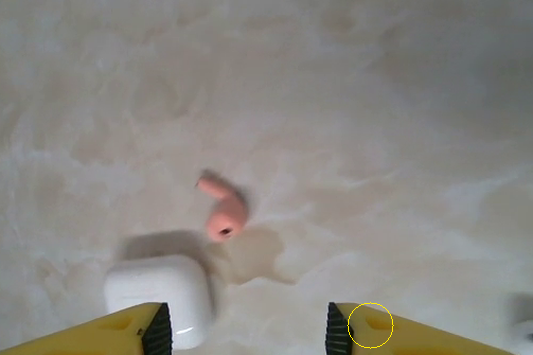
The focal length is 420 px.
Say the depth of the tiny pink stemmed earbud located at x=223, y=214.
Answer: Around 18.5 centimetres.
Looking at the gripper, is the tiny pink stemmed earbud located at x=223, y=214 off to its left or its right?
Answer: Left.
